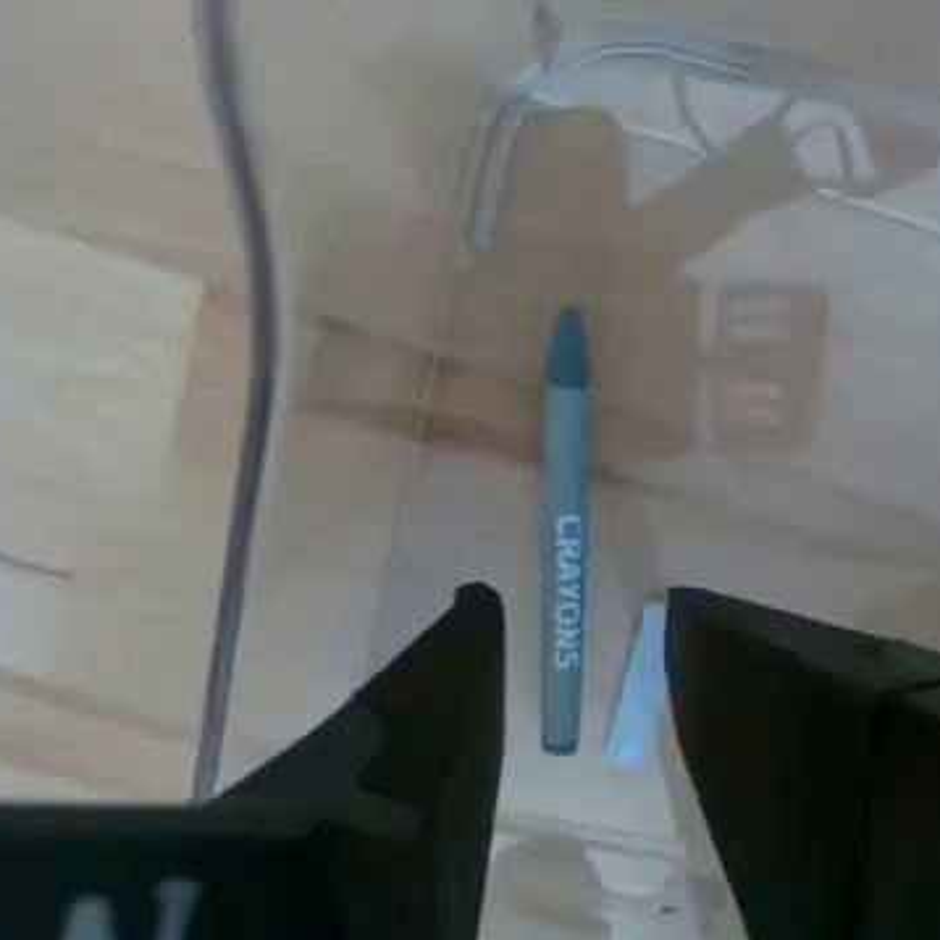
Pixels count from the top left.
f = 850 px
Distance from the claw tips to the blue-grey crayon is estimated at 0.05 m.
